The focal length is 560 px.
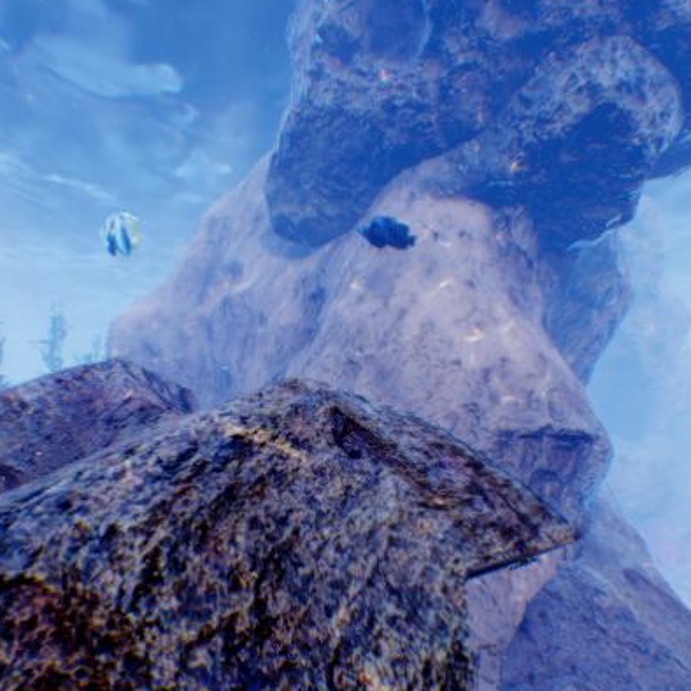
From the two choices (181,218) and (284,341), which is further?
(181,218)

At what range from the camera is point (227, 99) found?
14.8 m

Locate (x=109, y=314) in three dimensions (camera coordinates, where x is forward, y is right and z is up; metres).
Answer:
(48.62, -20.62, 2.44)

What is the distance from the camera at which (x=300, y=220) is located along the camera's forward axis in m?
10.2

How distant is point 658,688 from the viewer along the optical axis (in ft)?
14.8

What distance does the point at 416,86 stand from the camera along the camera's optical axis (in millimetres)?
8391

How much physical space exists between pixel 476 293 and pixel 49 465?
18.4 feet

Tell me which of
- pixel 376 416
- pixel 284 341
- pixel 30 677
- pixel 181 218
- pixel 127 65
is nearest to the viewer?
pixel 30 677

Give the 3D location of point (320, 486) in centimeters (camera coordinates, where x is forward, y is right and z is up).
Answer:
(165, -8, -43)

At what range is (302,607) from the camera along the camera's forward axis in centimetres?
134

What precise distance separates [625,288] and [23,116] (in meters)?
15.2

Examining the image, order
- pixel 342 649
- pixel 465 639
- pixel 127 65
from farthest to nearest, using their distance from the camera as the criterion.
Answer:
1. pixel 127 65
2. pixel 465 639
3. pixel 342 649

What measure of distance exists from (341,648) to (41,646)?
0.69 metres

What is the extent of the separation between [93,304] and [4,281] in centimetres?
885

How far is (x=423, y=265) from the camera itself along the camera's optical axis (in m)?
7.74

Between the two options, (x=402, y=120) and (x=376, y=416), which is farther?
(x=402, y=120)

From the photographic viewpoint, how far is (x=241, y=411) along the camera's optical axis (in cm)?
176

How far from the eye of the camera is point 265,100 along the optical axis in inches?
588

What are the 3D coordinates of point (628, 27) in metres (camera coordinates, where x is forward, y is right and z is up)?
(7.65, 3.37, 3.74)

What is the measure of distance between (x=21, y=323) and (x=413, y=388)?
56.4 metres

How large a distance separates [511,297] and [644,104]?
2740 mm

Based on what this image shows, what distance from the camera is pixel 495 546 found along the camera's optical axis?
1906 mm

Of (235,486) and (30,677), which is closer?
(30,677)
